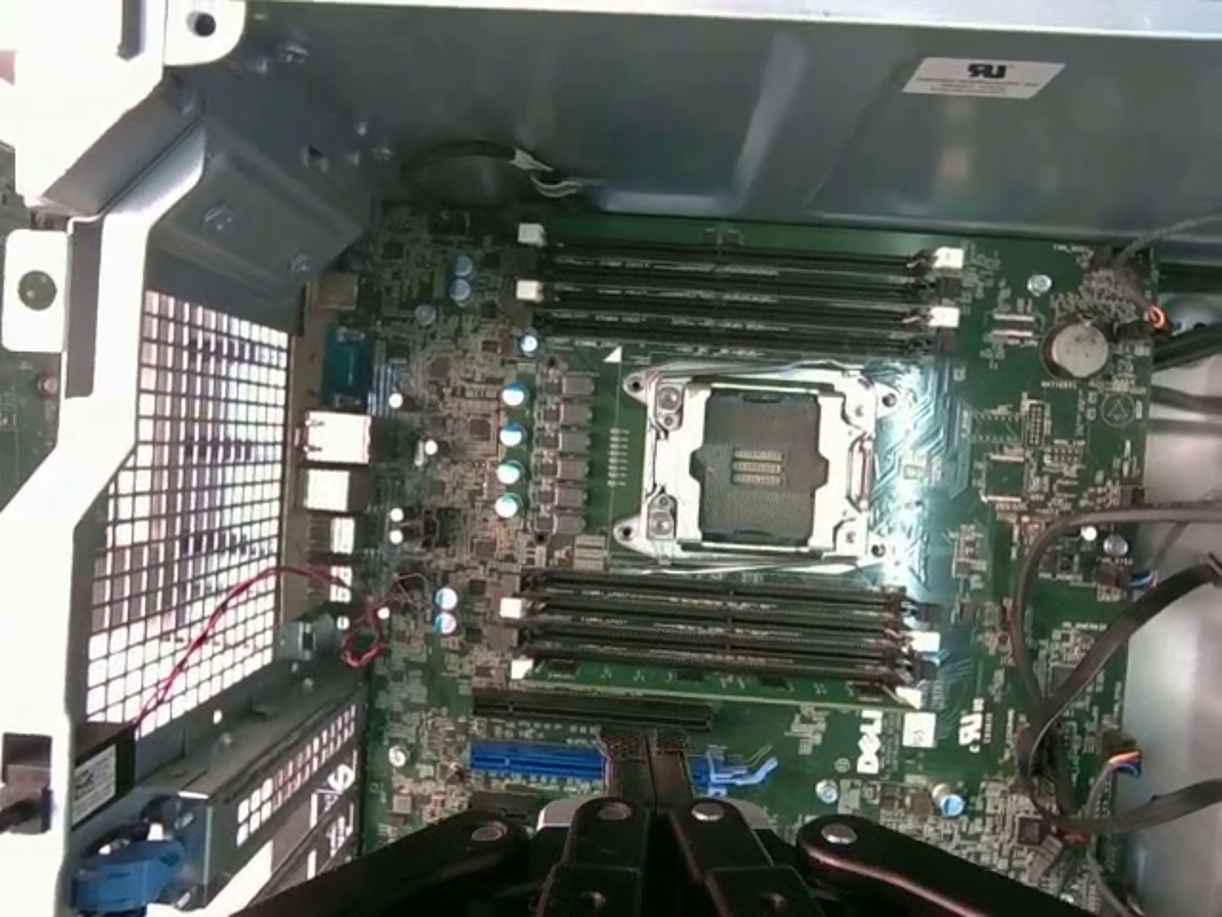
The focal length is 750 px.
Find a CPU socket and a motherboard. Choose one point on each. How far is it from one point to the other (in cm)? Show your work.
CPU socket: pixel (757, 469), depth: about 28.3 cm
Motherboard: pixel (711, 482), depth: about 28.3 cm
Offset across the image: about 1.8 cm
Depth offset = 28.3 - 28.3 = 0.0 cm
Straight-line distance = sqrt(offset across the image^2 + depth offset^2) = sqrt(1.8^2 + 0.0^2) = 1.8 cm
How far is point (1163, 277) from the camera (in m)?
0.281
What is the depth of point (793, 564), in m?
0.283
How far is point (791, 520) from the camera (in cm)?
28.2
